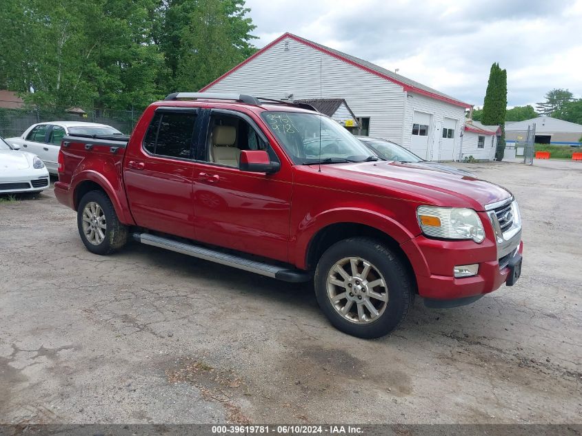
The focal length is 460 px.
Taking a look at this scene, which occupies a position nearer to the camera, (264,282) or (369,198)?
(369,198)

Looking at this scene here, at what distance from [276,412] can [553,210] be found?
36.1 feet

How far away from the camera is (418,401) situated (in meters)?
2.98

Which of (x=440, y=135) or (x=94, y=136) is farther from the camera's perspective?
(x=440, y=135)

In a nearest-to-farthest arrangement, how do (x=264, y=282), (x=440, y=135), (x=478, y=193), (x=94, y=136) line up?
1. (x=478, y=193)
2. (x=264, y=282)
3. (x=94, y=136)
4. (x=440, y=135)

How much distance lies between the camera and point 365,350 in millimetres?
3643

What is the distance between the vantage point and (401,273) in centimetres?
357

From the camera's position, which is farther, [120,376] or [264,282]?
[264,282]

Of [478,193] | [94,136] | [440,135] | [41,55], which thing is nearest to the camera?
[478,193]

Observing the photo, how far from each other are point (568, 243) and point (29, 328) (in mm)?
7902

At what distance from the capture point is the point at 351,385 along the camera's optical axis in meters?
3.13

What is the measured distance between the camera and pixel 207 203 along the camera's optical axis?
4636 millimetres

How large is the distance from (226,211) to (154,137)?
4.66 feet

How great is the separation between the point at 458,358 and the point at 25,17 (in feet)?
83.6

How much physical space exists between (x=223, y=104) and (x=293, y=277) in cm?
197

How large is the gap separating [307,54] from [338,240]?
2400cm

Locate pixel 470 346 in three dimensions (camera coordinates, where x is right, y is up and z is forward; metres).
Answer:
(1.49, -1.06, 3.83)

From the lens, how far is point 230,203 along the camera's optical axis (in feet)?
14.6

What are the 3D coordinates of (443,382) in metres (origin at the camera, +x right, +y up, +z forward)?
(1.07, -1.15, 3.24)

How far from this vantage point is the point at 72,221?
8122 mm

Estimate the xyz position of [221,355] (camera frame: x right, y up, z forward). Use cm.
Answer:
(-52, -103, 346)

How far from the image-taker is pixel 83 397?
113 inches

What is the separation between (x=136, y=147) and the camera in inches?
209
